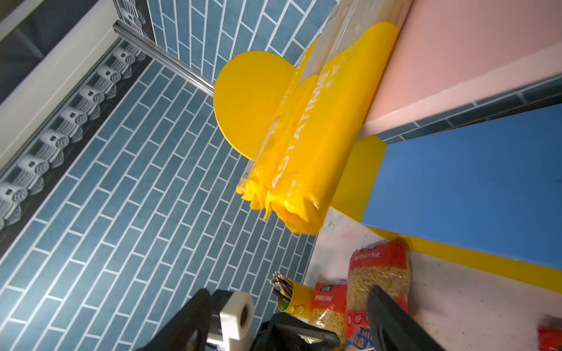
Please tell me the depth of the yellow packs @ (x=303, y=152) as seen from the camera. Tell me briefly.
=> Roughly 14.6 cm.
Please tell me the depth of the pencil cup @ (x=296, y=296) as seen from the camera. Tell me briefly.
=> Roughly 60.9 cm.
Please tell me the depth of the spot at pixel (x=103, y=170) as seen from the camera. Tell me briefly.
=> Roughly 59.3 cm.
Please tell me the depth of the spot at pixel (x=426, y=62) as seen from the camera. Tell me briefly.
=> Roughly 10.6 cm.
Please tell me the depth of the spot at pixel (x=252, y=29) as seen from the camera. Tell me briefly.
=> Roughly 48.9 cm.
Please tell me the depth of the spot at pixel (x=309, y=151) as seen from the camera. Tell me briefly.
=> Roughly 13.9 cm.
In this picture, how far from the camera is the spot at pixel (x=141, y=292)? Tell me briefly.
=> 59.9 cm or so.
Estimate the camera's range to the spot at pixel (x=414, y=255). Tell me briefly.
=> Close to 46.9 cm.
